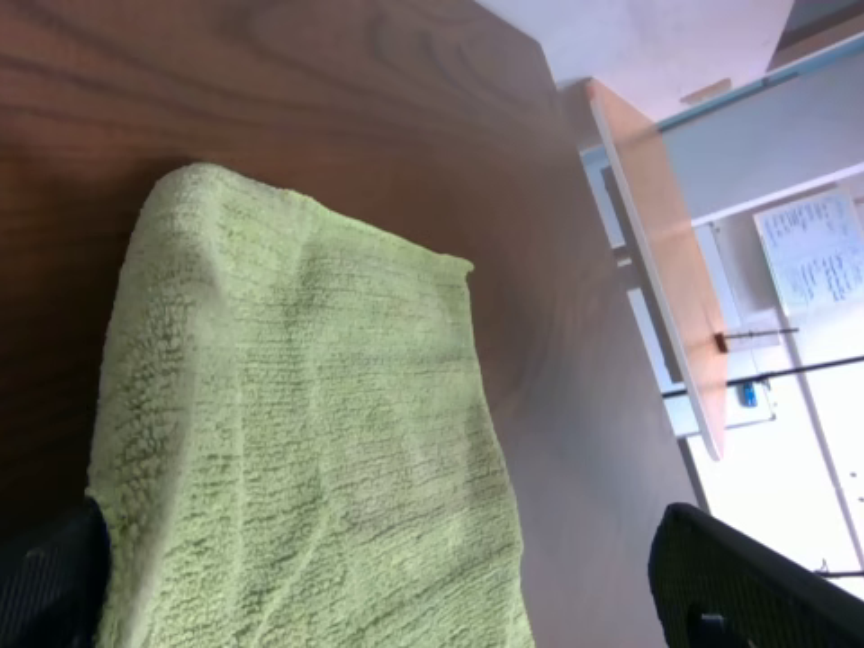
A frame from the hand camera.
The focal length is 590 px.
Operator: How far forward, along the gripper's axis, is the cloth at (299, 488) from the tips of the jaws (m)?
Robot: Close to 0.089 m.
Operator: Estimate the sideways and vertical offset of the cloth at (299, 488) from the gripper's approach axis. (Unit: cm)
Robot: Move 2.7 cm to the left and 7.1 cm down.
